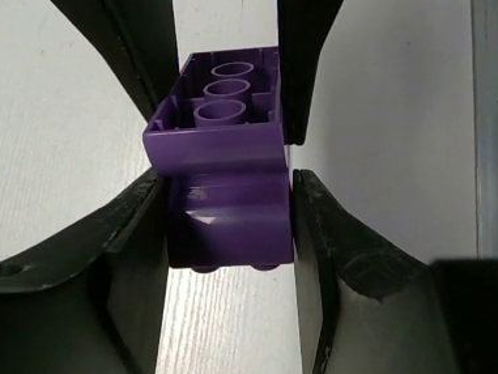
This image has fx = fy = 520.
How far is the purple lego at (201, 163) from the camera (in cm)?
12.7
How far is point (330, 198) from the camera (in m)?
0.12
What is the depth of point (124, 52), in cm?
11.9
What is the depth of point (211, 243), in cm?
13.0
